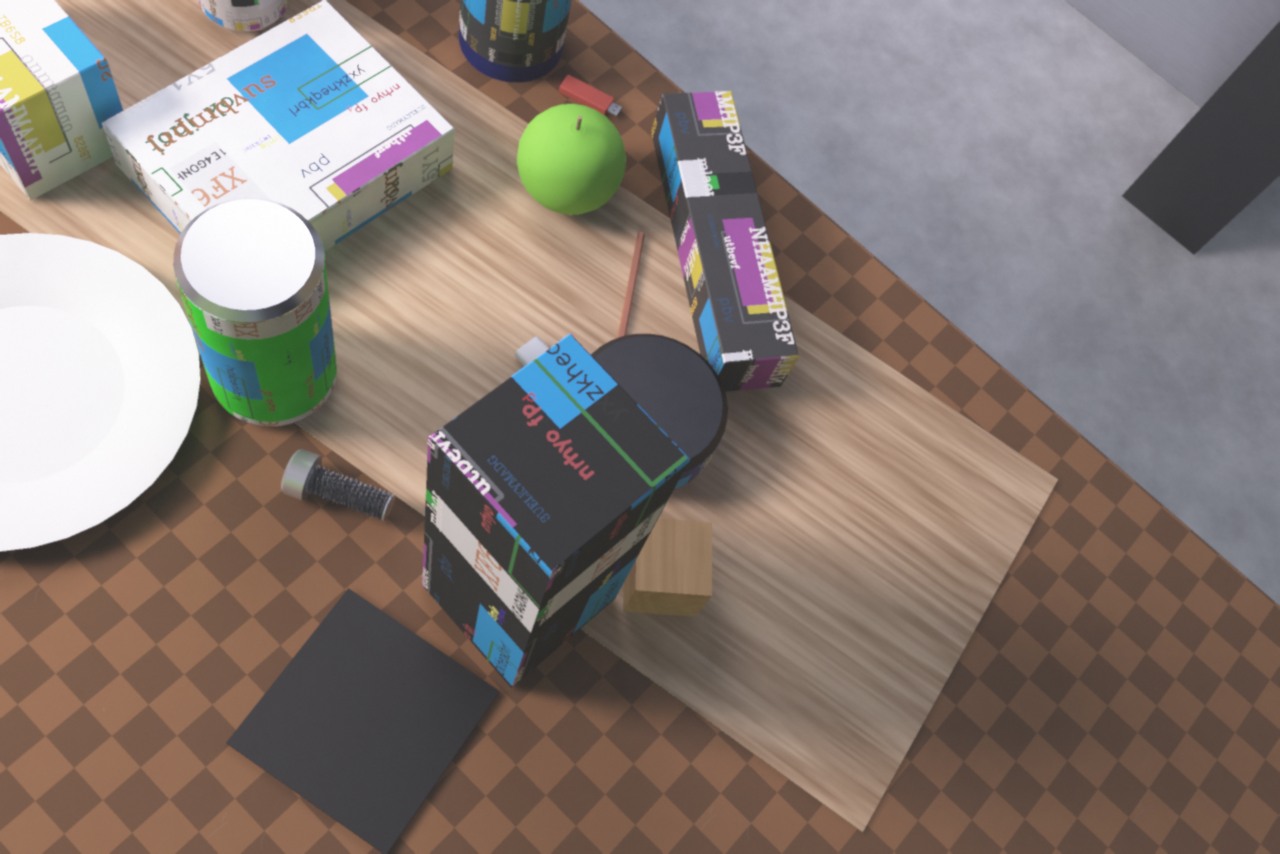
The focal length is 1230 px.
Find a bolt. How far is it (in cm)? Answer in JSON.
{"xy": [333, 486], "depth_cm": 63.0}
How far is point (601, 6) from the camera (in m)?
1.735
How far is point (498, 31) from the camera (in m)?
0.736
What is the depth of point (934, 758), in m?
0.644
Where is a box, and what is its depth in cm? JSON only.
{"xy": [541, 505], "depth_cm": 45.8}
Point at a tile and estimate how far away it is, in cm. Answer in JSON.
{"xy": [364, 720], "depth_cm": 60.0}
